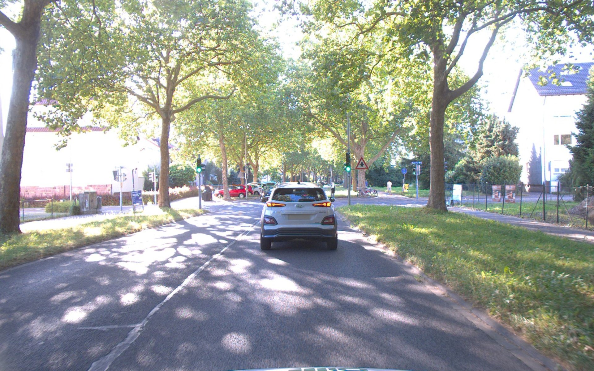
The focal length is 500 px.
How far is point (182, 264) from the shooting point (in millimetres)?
9985

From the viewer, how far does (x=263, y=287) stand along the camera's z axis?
7596mm

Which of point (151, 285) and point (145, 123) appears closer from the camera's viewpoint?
point (151, 285)

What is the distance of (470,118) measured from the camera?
86.3 feet

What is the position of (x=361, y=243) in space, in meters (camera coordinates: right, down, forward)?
(1.55, 1.51, 12.94)

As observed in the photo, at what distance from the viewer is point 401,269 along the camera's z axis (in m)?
8.94

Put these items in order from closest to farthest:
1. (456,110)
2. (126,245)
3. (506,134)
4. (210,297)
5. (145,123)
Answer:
1. (210,297)
2. (126,245)
3. (456,110)
4. (145,123)
5. (506,134)

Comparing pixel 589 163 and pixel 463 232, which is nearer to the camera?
pixel 463 232

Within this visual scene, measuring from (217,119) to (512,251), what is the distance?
4080cm

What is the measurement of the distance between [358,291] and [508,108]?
216ft

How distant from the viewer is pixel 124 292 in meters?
7.32

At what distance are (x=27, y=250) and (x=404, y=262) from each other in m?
8.37

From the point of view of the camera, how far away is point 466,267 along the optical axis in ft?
26.4

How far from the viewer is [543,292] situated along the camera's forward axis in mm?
6106

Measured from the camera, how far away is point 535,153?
56.5m

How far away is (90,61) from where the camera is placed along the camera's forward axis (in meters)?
18.6

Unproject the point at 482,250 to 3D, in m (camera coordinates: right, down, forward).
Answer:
(3.46, 1.24, 9.58)

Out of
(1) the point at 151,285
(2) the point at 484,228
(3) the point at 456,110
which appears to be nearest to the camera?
(1) the point at 151,285

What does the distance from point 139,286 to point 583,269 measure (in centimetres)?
684

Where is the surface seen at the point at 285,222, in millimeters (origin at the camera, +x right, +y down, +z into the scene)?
(-354, 842, 11012)

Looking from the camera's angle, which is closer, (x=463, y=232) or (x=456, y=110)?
(x=463, y=232)

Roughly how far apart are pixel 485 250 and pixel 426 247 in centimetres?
133

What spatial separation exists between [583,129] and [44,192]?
48.9m
